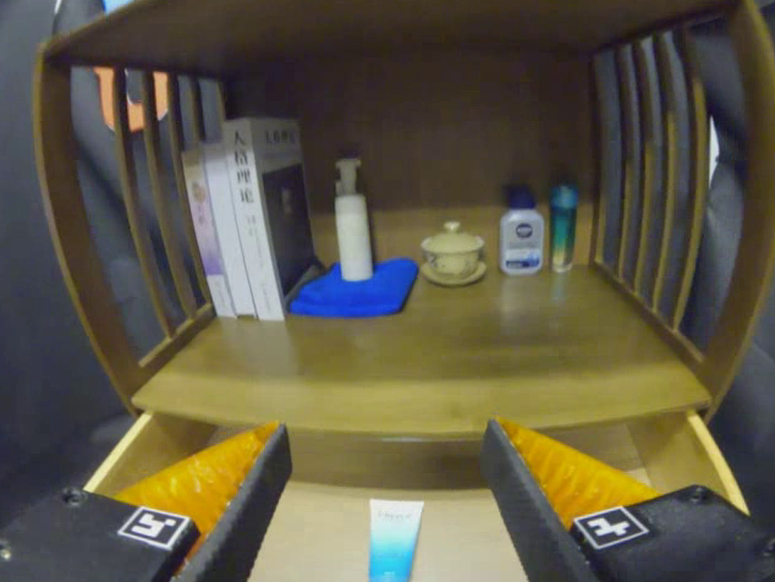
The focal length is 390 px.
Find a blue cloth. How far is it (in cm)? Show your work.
Pixel: (358, 291)
Edges: (294, 296), (412, 284)
Span in the image = sqrt((412 - 294)^2 + (296 - 284)^2) = 119 px
True span: about 14.8 cm
Distance = focal length * true span / span in the image = 390 * 14.8 / 119 = 48.5 cm
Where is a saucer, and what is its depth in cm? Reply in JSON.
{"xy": [460, 281], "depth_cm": 50.6}
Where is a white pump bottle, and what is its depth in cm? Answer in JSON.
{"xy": [351, 225], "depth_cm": 51.6}
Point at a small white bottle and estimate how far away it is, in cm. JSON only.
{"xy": [520, 237], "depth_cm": 51.2}
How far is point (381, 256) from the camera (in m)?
0.579
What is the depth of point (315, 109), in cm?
49.3
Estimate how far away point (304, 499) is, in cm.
30.4
